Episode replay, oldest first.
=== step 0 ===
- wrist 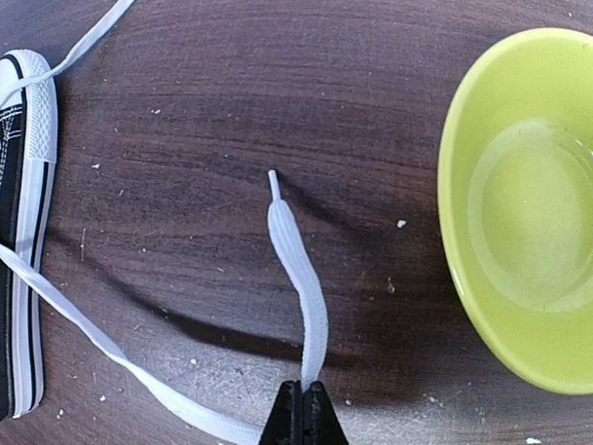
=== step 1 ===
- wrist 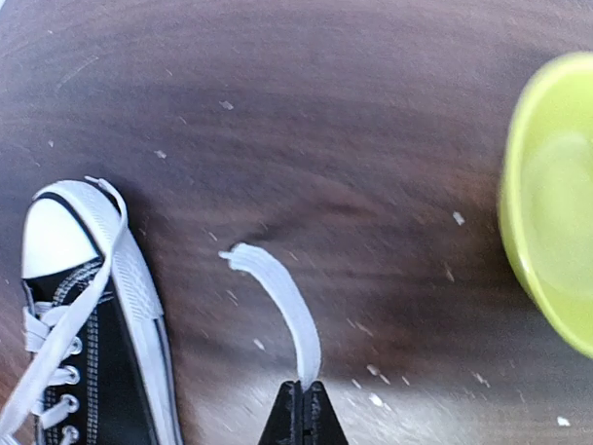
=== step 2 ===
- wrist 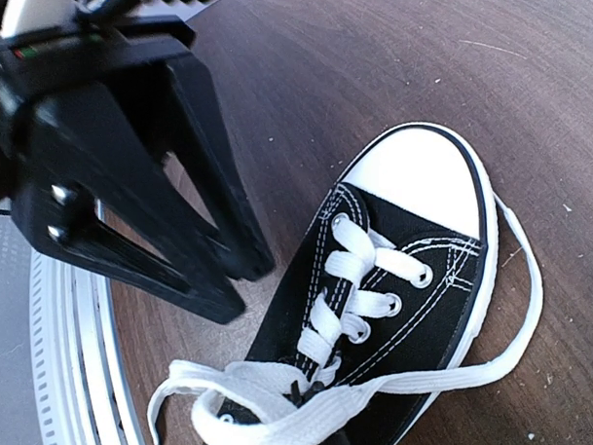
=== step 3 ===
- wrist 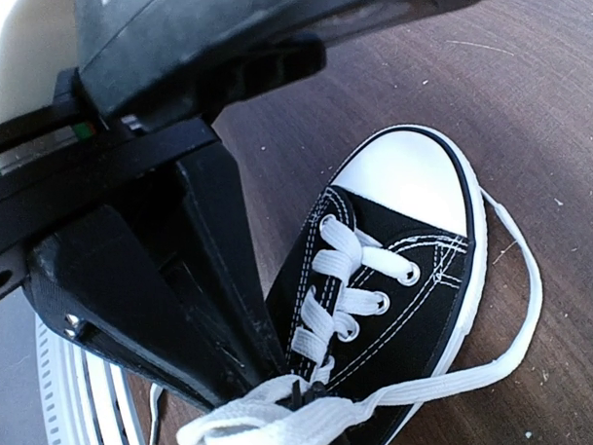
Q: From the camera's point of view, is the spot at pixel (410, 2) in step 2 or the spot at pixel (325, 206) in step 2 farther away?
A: I'd go with the spot at pixel (410, 2) in step 2.
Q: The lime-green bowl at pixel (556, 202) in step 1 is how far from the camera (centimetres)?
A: Around 11.6 cm.
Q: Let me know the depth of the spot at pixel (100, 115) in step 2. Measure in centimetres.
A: Around 6.8 cm.
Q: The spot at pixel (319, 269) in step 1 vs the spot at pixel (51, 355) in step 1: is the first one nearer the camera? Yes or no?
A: No.
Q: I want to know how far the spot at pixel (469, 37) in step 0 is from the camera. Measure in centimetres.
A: Around 12.6 cm.
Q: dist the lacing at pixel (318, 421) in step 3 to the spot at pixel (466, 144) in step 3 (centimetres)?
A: Just about 17.1 cm.
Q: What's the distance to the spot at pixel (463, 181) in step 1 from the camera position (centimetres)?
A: The depth is 13.8 cm.
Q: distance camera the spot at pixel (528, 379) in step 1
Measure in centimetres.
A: Approximately 11.8 cm.
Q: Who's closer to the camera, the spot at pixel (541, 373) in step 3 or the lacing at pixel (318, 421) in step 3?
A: It looks like the lacing at pixel (318, 421) in step 3 is nearer.
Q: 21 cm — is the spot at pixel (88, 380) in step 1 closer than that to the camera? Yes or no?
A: Yes.
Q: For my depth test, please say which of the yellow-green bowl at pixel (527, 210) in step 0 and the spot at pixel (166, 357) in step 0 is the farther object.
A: The spot at pixel (166, 357) in step 0 sits farther back.
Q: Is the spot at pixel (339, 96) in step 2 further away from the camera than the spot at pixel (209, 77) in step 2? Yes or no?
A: Yes.
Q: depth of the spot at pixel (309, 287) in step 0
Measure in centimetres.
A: It's 13.0 cm away.
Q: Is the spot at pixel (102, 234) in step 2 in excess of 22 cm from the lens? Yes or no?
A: No.
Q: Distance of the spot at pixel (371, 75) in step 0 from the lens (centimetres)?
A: 13.4 cm.
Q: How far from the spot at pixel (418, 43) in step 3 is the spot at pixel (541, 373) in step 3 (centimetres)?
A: Approximately 24.3 cm.
